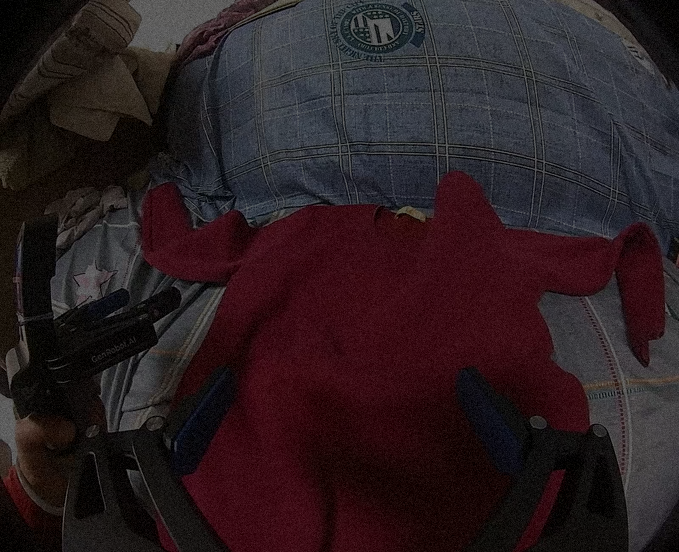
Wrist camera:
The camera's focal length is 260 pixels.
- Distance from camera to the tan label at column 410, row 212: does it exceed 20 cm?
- Yes
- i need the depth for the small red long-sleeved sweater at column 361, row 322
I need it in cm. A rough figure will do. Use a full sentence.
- From the lens, the small red long-sleeved sweater at column 361, row 322 is about 21 cm away.
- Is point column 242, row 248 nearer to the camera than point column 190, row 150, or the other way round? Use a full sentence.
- Of point column 190, row 150 and point column 242, row 248, the camera is closer to point column 242, row 248.
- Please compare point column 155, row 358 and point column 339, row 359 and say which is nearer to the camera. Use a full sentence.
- Between point column 155, row 358 and point column 339, row 359, the one closer to the camera is point column 339, row 359.
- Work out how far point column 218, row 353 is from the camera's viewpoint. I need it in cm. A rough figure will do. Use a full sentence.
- The distance from the camera to point column 218, row 353 comes out to 20 cm.
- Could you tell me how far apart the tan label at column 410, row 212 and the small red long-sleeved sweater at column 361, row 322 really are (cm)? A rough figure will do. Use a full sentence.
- The direct distance between the tan label at column 410, row 212 and the small red long-sleeved sweater at column 361, row 322 works out to 21 cm.
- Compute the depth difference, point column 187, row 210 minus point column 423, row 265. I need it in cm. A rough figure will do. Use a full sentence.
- The extra depth of point column 187, row 210 over point column 423, row 265 is 20 cm.
